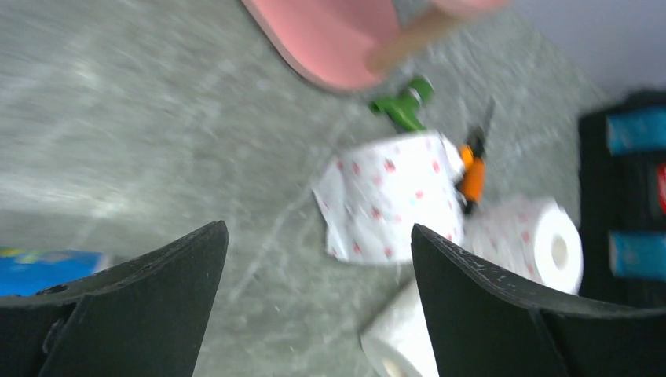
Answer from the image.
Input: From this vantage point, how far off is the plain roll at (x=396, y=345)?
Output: 31.8 centimeters
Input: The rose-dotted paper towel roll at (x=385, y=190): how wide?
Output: 13.4 centimeters
